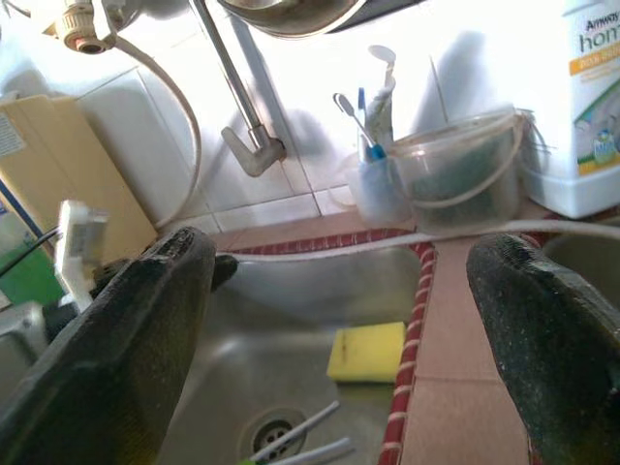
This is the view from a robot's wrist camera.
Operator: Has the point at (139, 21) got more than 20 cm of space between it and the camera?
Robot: Yes
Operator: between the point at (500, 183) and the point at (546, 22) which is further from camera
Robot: The point at (500, 183)
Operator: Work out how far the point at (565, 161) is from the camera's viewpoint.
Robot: 30.5 cm
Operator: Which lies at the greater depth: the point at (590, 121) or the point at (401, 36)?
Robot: The point at (401, 36)
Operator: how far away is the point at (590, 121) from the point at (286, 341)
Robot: 43.1 cm
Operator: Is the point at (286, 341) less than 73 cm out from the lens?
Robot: Yes
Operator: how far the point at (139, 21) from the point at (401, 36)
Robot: 33.6 cm
